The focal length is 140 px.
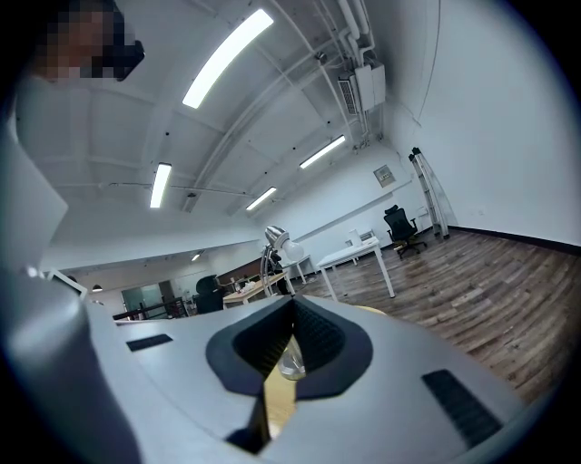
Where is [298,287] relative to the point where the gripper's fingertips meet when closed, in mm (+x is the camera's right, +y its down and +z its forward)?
(199, 1743, 3831)

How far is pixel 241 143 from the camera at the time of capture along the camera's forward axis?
94.54 inches

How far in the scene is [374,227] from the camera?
3.711 meters

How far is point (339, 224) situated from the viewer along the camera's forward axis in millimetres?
4282

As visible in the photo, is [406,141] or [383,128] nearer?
[406,141]

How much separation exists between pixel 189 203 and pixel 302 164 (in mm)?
3485

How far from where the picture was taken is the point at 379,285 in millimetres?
1872

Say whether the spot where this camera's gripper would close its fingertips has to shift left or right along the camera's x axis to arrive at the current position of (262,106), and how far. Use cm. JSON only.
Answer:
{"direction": "left", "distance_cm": 51.5}

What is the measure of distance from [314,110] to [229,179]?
2.783 m

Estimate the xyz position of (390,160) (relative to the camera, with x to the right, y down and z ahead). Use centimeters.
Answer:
(289.7, -198.5, 325.8)

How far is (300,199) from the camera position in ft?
16.227

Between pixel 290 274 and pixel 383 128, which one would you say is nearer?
pixel 383 128

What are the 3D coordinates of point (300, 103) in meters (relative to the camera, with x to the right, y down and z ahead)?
(0.158, -2.421, 2.106)

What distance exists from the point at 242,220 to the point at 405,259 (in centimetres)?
555.6

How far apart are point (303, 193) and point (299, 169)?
93.0 centimetres

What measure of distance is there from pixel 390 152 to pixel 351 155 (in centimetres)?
119.8

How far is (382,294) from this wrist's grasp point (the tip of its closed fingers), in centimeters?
218.0

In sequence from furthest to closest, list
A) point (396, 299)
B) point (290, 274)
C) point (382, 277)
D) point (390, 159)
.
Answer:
point (290, 274), point (390, 159), point (382, 277), point (396, 299)

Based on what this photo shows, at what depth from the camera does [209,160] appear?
8.284ft

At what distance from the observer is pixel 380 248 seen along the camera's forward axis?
12.066 ft

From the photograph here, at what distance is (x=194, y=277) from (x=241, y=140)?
630.5 cm

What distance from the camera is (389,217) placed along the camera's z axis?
2.830 meters

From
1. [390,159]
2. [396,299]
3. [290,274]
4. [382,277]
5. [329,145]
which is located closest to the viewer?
[396,299]

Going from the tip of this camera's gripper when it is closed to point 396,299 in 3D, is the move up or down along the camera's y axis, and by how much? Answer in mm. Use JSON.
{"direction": "down", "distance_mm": 831}

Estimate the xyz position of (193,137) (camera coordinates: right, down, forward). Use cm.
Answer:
(-190.4, -177.6, 202.9)

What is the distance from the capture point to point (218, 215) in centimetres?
474.2

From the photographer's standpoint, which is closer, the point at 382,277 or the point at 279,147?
the point at 382,277
